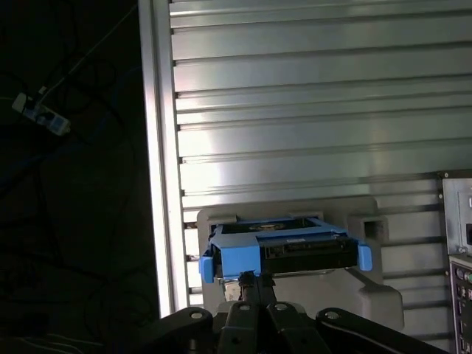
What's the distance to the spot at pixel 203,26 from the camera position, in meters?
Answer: 0.354 meters from the camera.
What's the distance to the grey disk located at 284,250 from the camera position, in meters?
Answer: 0.199 meters from the camera.
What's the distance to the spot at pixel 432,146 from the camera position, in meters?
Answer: 0.356 meters from the camera.
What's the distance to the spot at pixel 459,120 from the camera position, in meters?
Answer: 0.357 meters from the camera.
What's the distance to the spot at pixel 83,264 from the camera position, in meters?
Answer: 1.144 meters from the camera.
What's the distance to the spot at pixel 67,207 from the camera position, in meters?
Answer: 1.143 meters from the camera.
